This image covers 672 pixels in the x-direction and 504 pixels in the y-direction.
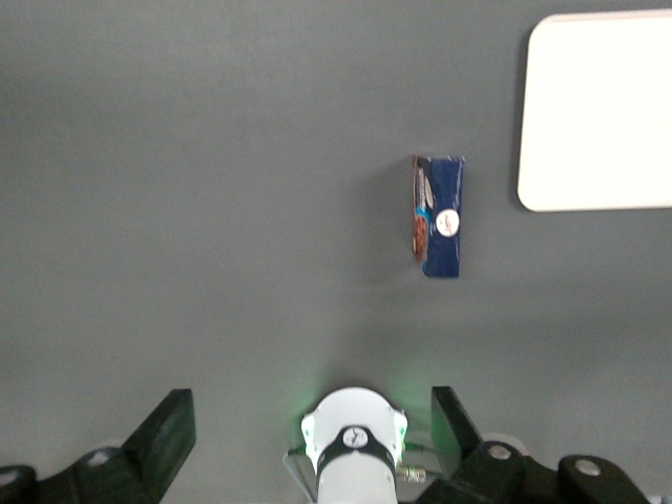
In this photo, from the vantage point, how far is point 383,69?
52.6cm

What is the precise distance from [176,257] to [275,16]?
356 mm

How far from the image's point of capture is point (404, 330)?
64.1 centimetres

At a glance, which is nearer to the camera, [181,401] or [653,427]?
[181,401]

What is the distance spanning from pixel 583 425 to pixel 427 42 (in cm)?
66.6

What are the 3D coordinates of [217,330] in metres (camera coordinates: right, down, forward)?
(-0.190, 0.114, 0.639)

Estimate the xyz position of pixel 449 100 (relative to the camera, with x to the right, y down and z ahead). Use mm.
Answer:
(148, -209, 540)

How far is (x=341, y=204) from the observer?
0.582 metres

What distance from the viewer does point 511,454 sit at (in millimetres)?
103

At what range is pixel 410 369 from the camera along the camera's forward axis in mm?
660

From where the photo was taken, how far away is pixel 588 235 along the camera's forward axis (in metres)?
0.601

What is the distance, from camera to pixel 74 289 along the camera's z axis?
24.28 inches

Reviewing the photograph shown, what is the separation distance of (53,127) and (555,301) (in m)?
0.764

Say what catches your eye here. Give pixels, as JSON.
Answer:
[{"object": "tray", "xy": [599, 110]}, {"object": "box", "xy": [438, 214]}]

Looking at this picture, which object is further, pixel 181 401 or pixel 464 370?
pixel 464 370

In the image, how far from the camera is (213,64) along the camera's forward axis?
0.521 meters

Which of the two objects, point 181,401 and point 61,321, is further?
point 61,321

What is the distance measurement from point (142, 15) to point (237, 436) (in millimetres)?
637
